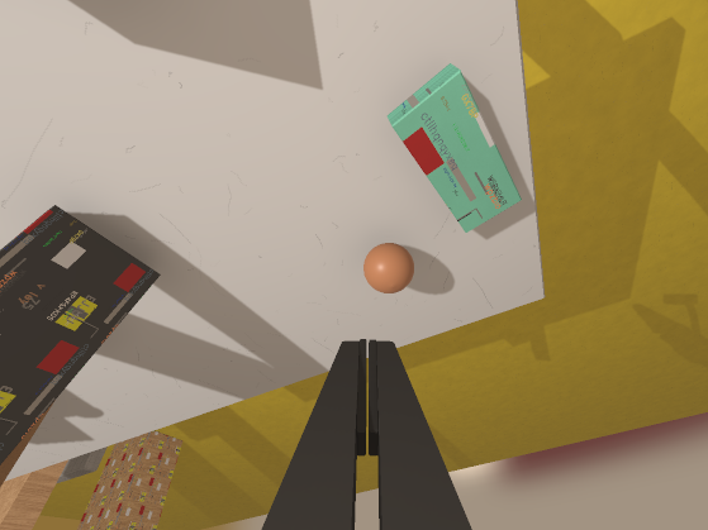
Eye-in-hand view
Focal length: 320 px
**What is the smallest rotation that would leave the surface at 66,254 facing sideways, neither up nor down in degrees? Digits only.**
32

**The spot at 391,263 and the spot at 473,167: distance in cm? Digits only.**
8

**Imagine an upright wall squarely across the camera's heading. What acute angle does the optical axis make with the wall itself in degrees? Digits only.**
42

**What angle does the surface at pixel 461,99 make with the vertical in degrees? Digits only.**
90

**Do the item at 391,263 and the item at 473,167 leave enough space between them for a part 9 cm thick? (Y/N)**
N

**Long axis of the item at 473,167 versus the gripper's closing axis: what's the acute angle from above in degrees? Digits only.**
53

